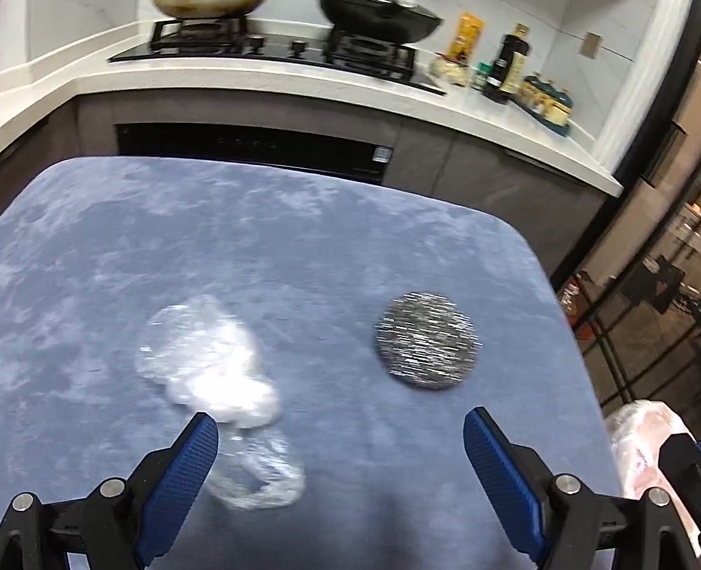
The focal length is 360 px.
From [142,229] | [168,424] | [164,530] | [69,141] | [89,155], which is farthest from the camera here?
[89,155]

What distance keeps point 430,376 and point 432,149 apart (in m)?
0.585

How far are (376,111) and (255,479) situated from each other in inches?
25.25

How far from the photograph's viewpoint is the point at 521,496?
0.067m

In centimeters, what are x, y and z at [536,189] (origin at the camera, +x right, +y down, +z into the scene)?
(45.5, -24.1, 76.8)

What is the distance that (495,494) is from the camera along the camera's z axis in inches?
3.14

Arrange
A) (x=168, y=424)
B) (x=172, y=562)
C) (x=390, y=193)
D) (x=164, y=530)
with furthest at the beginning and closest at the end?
(x=390, y=193)
(x=168, y=424)
(x=172, y=562)
(x=164, y=530)

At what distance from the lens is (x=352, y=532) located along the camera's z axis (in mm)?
172

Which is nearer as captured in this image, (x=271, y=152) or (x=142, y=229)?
(x=142, y=229)

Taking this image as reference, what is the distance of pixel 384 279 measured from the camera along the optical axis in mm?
326

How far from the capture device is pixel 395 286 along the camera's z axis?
32.5 centimetres

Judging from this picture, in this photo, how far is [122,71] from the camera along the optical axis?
1.577 ft

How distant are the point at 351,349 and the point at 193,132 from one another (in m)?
0.590

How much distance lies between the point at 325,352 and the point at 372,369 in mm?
37

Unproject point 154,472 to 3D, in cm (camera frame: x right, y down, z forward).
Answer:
(-4.9, 4.7, 7.1)

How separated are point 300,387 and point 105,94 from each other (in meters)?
0.694

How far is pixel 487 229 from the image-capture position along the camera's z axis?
1.471ft

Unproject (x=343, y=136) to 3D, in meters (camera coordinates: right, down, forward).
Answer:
(-0.012, -0.294, 0.664)

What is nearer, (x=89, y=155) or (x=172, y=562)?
(x=172, y=562)

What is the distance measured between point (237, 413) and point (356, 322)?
130mm

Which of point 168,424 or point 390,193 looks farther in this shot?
point 390,193

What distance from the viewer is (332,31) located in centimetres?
70.1

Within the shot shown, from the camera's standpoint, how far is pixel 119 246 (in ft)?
0.897
